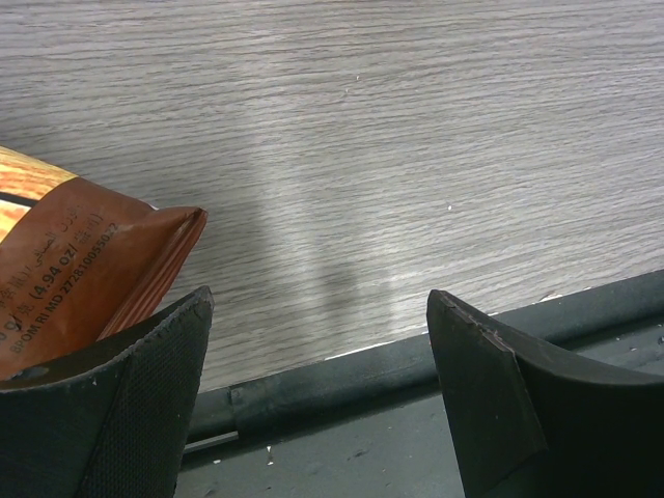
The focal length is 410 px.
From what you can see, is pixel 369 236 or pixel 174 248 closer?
pixel 174 248

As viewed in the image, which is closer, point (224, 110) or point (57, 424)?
point (57, 424)

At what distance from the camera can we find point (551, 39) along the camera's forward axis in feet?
0.699

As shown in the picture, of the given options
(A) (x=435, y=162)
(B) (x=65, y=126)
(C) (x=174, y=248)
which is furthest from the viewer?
(A) (x=435, y=162)

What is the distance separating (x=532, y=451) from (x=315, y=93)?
0.516ft

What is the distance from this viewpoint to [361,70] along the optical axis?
0.187 m

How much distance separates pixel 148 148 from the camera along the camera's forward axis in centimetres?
16.4

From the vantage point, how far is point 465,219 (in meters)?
0.202

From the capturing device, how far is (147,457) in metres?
0.095

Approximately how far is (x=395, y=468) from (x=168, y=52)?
0.211 meters

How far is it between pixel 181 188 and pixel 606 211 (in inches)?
8.74

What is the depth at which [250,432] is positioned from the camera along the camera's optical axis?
0.609 feet

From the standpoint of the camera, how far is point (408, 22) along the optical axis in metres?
0.192

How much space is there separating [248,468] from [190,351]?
3.25 inches

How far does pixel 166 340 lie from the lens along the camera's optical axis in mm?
105

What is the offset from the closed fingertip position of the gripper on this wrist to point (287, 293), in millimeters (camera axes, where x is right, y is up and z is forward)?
(-17, 0, 30)

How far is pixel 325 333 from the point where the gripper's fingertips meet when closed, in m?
0.040

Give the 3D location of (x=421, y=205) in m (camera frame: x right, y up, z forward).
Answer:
(0.042, 0.022, 0.195)

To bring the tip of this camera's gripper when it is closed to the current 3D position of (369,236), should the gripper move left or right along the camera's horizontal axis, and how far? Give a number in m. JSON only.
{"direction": "right", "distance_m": 0.020}

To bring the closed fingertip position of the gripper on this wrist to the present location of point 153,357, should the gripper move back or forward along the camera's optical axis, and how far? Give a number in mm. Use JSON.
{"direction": "back", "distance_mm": 52}

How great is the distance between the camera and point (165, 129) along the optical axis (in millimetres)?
166

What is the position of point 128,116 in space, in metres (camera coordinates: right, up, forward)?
(-0.082, 0.054, 0.162)

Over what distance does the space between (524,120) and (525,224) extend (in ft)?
0.176

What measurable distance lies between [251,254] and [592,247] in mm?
184

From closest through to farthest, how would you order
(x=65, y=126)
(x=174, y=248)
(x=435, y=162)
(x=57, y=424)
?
(x=57, y=424)
(x=174, y=248)
(x=65, y=126)
(x=435, y=162)

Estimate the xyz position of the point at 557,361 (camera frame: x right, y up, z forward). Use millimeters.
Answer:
(46, -23, 82)

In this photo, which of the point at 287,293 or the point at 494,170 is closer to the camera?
the point at 287,293
